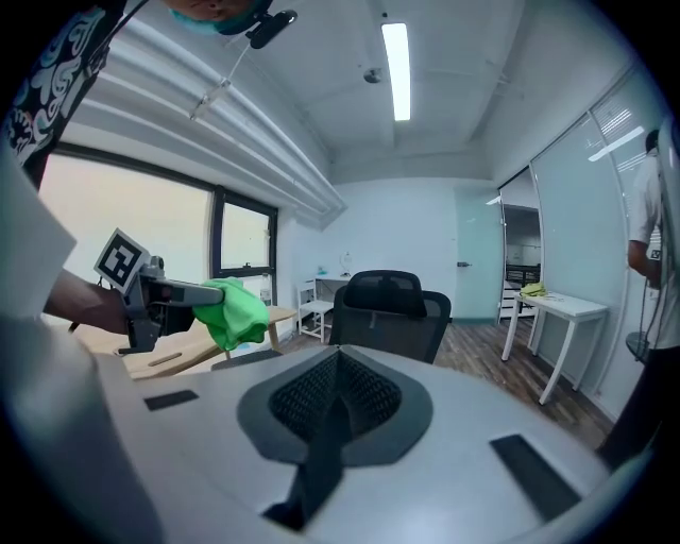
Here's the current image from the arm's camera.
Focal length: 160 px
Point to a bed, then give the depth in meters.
I can't tell, because I don't see any bed.
Work out how far point 347,125 is from point 457,353. (in meters)
3.80 m
Is point 255,201 nearer the camera than point 208,170 is? (Y/N)
N
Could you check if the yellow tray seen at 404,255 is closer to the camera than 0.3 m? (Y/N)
This photo doesn't show any yellow tray.
